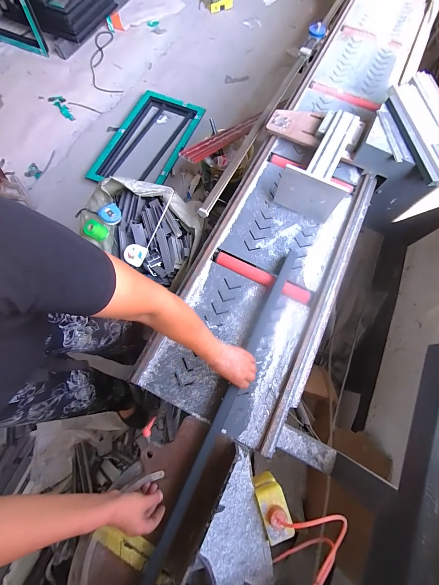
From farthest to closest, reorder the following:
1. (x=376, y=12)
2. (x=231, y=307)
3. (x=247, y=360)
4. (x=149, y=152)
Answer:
1. (x=149, y=152)
2. (x=376, y=12)
3. (x=231, y=307)
4. (x=247, y=360)

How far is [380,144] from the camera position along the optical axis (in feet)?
2.595

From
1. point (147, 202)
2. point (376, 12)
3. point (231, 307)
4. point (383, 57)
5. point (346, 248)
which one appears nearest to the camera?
point (231, 307)

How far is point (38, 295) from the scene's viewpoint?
21.8 cm

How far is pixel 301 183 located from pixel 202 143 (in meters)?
0.732

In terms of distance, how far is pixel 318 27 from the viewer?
112.4 centimetres

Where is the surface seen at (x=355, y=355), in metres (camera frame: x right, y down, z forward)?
(0.698, 0.322, 1.306)

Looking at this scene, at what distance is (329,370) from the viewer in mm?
1326

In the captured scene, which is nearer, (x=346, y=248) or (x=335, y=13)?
(x=346, y=248)

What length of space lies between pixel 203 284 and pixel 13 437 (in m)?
1.231

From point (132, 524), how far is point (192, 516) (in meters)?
0.169

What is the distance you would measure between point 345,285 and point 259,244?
0.948 meters

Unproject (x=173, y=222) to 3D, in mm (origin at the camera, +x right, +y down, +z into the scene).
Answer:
(-166, -253, 893)

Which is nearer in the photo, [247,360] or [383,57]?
[247,360]

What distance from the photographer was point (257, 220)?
2.704 feet

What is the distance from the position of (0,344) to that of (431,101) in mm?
1326

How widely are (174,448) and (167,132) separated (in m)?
2.029

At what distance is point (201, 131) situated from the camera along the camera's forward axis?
1.775 metres

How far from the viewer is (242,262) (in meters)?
0.779

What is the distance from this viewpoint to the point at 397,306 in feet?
3.828

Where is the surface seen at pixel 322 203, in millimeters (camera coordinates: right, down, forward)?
(302, -262, 737)

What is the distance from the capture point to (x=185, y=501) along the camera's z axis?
579 millimetres

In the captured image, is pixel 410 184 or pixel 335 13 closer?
pixel 410 184
